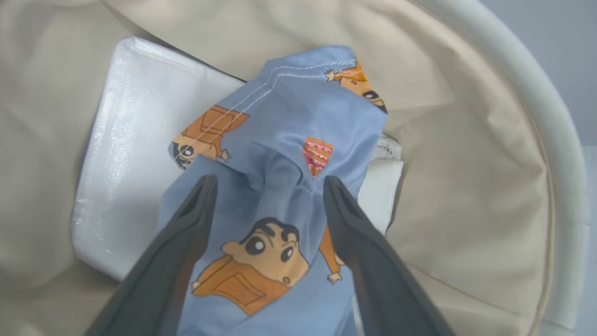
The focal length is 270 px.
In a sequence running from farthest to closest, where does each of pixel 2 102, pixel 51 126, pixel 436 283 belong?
pixel 436 283
pixel 51 126
pixel 2 102

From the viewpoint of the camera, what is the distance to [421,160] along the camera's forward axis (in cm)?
19.6

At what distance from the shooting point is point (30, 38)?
109 mm

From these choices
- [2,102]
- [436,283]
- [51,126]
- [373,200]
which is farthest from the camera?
[373,200]

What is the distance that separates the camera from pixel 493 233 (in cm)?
15.7

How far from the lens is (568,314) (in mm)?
130

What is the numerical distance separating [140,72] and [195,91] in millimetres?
39

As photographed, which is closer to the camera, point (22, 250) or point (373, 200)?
point (22, 250)

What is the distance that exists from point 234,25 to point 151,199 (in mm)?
136

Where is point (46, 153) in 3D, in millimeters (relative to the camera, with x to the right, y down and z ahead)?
(-150, -8, 143)

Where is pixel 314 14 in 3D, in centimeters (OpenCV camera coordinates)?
(0.8, -7.4, 12.4)

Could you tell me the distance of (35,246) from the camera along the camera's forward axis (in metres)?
0.144

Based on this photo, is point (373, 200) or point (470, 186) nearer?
point (470, 186)

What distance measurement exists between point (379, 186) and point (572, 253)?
0.419 feet

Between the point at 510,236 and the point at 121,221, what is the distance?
9.61 inches

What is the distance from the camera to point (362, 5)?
116mm

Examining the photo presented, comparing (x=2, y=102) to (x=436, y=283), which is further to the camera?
(x=436, y=283)

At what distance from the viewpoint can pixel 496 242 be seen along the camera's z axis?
0.511 feet

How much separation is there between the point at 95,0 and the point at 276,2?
0.086 metres

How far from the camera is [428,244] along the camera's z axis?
193mm

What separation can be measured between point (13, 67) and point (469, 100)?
226 millimetres

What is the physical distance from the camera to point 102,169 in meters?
0.167

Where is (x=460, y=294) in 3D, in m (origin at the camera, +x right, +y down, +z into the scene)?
(0.099, 0.077, 0.168)
